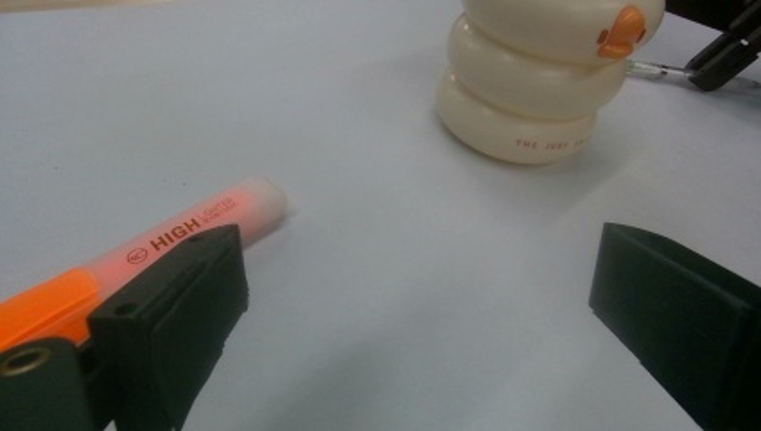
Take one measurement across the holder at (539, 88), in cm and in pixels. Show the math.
Actual size ~ 9.9 cm
Edge pixels: (440, 81), (623, 81)
Size in the image = 623 - 440 = 183 px
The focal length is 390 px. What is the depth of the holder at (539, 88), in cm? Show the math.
Distance from the camera = focal length * actual size / size in the image = 390 * 9.9 / 183 = 21.1 cm
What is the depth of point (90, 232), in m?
0.167
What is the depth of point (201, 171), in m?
0.200
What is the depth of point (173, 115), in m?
0.229
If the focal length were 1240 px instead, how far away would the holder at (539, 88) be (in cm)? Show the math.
Distance from the camera = focal length * actual size / size in the image = 1240 * 9.9 / 183 = 67.1 cm
